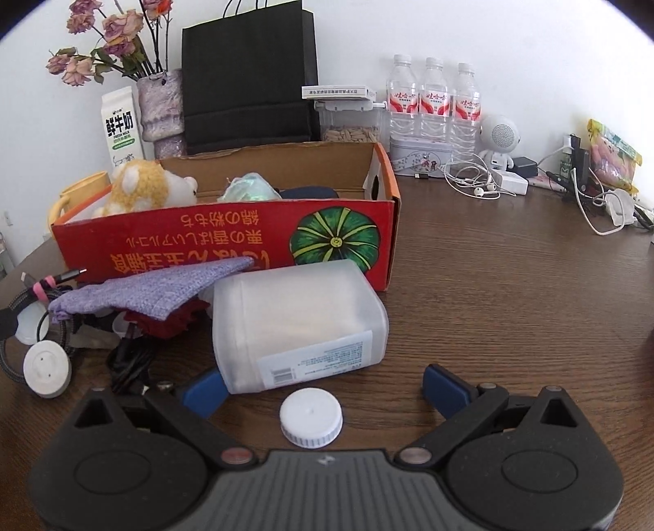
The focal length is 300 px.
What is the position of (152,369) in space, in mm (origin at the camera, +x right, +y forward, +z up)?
(-111, 166, -47)

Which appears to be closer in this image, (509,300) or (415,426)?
(415,426)

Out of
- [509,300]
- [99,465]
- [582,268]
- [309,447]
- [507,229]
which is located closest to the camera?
[99,465]

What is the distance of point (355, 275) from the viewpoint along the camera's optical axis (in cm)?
16.3

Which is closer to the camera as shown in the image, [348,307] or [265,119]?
[348,307]

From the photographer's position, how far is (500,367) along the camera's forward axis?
0.529 feet

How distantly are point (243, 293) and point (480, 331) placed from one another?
152mm

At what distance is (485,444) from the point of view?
0.181 ft

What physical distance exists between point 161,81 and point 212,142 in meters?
0.185

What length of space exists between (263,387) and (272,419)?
17 mm

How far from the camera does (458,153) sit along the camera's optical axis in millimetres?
508

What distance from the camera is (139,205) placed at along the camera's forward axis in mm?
244

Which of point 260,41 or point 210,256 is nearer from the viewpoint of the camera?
point 210,256

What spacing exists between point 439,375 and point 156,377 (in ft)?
0.522

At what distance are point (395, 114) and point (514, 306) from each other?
44.4cm

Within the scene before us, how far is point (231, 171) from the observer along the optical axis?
394mm

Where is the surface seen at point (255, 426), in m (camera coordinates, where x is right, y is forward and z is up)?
(-0.036, 0.140, -0.066)

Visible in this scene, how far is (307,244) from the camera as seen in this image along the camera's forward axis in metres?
0.200

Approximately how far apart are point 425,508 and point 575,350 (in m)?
0.204

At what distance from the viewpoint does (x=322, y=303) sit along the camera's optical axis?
5.61 inches

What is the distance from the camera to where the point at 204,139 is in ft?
1.661

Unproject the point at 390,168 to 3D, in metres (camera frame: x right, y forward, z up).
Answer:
(0.053, 0.240, 0.108)

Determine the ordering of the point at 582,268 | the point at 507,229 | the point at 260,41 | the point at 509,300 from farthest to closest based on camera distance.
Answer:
the point at 260,41 > the point at 507,229 > the point at 582,268 > the point at 509,300
